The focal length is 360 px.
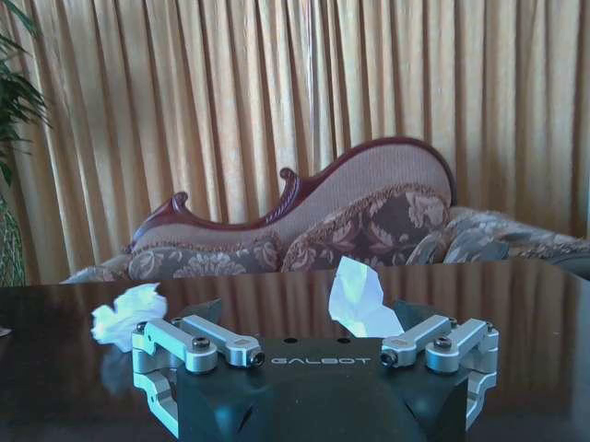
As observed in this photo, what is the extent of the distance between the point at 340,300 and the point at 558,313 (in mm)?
248

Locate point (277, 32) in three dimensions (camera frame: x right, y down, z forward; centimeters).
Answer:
(-8.6, -115.4, 216.8)

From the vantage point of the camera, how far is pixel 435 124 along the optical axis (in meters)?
2.242

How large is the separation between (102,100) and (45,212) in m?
0.872

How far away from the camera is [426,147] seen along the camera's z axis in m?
1.714

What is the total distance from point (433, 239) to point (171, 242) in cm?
113.3

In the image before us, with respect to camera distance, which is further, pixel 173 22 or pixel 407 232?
pixel 173 22

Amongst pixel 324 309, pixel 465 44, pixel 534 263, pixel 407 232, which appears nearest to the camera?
pixel 324 309

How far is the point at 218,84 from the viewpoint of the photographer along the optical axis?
2.256 m

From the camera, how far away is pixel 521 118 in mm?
2183

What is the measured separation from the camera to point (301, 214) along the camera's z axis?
1781mm

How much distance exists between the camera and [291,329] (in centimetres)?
42.0

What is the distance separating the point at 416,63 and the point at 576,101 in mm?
961

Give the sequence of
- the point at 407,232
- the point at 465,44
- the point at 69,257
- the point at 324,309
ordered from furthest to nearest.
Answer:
the point at 69,257 > the point at 465,44 > the point at 407,232 > the point at 324,309

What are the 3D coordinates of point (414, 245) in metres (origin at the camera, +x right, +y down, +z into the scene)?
(0.501, 0.091, 1.466)

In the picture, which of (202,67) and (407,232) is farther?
(202,67)

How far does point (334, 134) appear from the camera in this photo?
226.9 cm

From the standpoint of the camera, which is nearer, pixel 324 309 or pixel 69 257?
pixel 324 309

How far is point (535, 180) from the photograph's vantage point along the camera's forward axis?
2245 millimetres

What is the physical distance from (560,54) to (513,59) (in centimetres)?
26.3

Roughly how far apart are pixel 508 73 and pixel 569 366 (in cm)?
233.8

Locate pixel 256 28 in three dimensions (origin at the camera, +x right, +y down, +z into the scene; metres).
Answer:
(-0.210, -1.190, 2.181)

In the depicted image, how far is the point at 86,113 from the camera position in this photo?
2.343 meters
